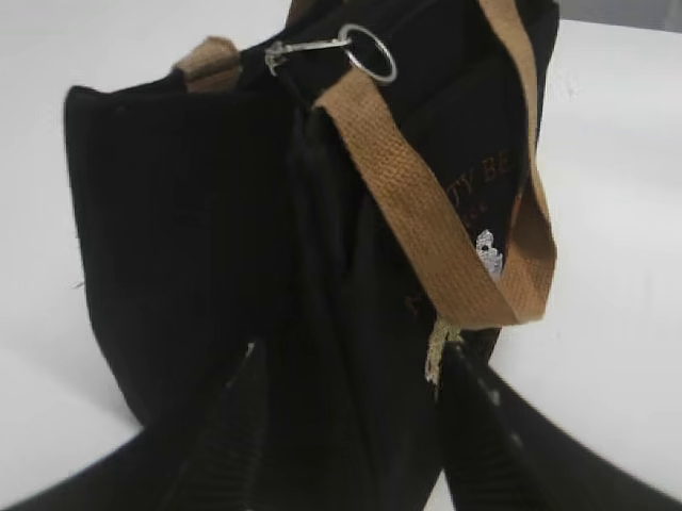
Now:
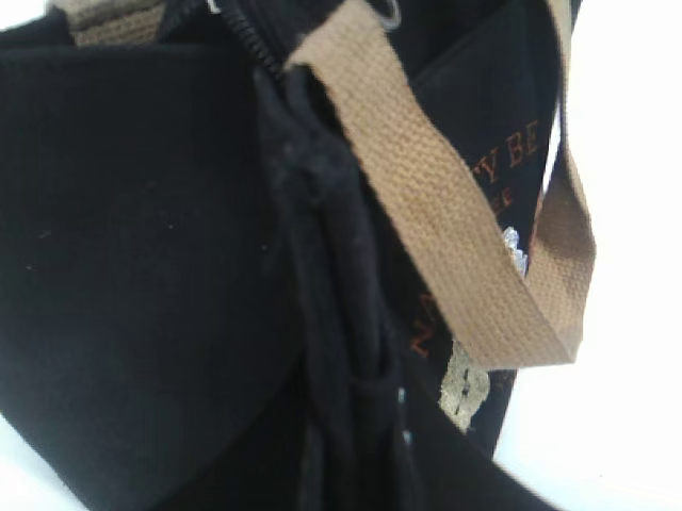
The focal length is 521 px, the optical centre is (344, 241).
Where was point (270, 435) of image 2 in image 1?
on the gripper
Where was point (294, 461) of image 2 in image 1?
on the gripper
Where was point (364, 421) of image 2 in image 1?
on the gripper
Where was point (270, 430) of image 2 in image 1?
on the gripper
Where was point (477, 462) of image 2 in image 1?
on the gripper
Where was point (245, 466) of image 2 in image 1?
on the gripper
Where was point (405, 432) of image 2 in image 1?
on the gripper
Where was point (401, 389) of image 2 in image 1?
on the gripper
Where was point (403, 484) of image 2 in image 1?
on the gripper
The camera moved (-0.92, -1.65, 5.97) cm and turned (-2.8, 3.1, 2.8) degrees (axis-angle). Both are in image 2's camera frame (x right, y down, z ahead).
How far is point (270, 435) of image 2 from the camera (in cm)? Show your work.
Match in image 1: it moves with the camera, so can't triangulate
Depth by eye ≈ 7.9 cm
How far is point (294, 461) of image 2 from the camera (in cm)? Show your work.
Match in image 1: it moves with the camera, so can't triangulate
Depth by eye ≈ 7.2 cm
